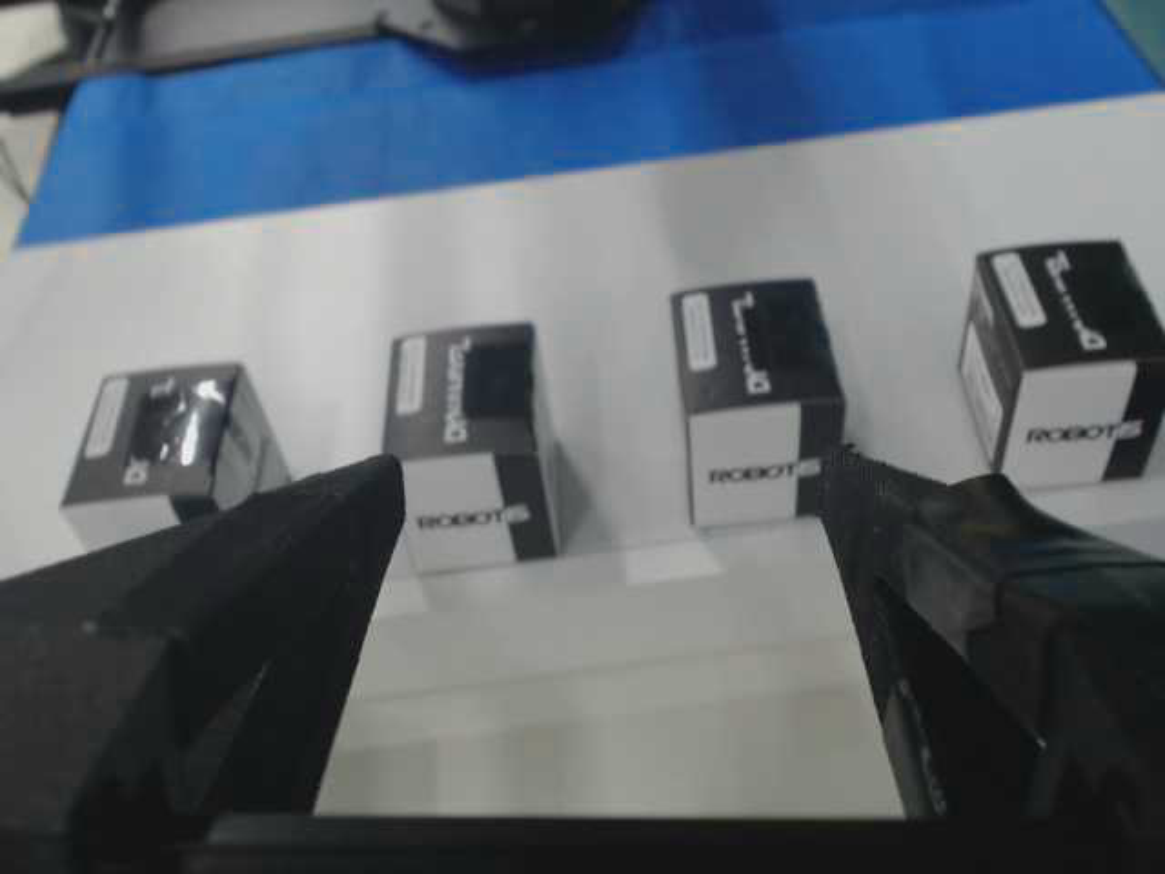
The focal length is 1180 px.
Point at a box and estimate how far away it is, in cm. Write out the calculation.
Position in the image: (758, 374)
Opposite edges: (751, 285), (773, 518)
Span in pixels = √((773 - 751)² + (518 - 285)²) = 234 px
True span ≈ 7.6 cm
Distance from the camera = focal length · true span / span in pixels = 1180 · 7.6 / 234 = 38.3 cm
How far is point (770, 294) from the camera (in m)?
0.38
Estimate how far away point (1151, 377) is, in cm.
34.8
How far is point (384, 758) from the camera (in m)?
0.43
